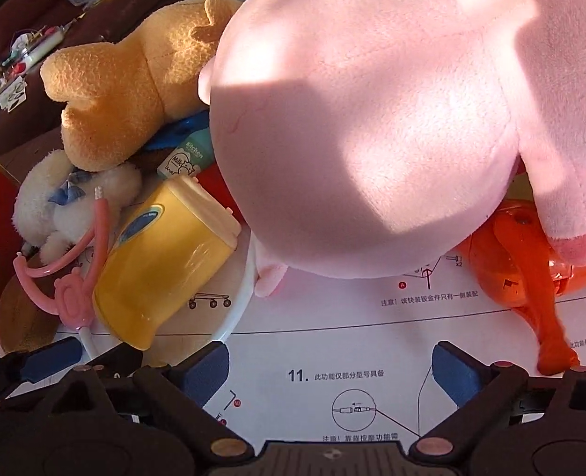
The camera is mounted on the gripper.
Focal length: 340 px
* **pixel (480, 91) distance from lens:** 3.1 inches
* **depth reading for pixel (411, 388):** 5.8 inches
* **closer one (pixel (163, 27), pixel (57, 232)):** pixel (163, 27)
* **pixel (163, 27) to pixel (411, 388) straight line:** 10.4 inches
